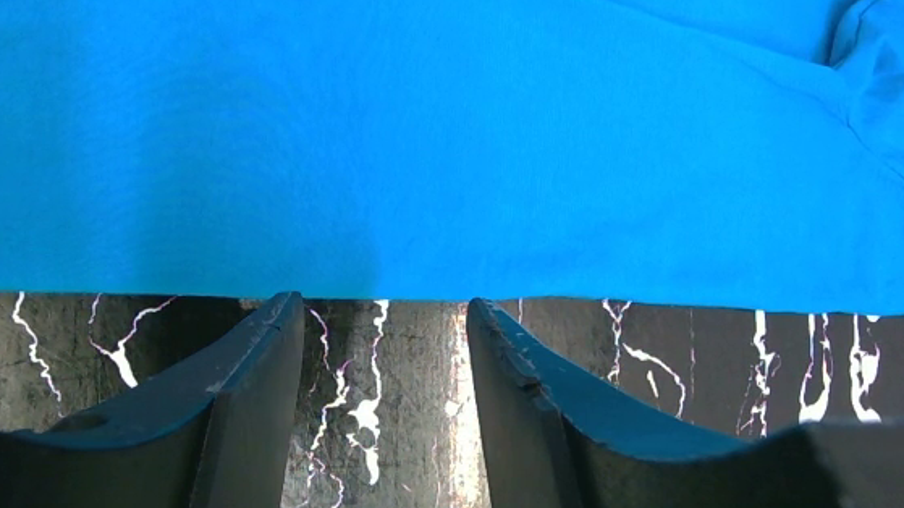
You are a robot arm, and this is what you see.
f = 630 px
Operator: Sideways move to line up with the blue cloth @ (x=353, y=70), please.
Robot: It comes to 0.012 m to the left.
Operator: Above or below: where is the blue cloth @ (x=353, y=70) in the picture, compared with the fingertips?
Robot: In the picture, the blue cloth @ (x=353, y=70) is above the fingertips.
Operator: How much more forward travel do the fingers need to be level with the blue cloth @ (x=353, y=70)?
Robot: That'd be 0.089 m.
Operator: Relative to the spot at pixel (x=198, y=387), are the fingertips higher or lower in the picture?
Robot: In the picture, the fingertips appear higher than the spot at pixel (x=198, y=387).
